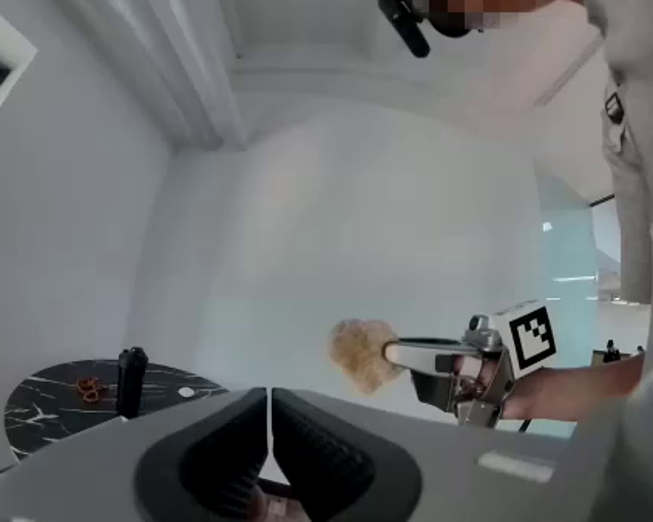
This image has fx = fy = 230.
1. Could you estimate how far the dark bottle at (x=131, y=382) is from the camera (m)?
0.461
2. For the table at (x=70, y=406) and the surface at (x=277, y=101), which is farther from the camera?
surface at (x=277, y=101)
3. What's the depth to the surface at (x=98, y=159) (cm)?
68.3
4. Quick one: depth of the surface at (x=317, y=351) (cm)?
110.2
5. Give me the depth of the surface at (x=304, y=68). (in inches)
57.4
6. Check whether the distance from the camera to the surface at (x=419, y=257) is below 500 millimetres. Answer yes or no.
No
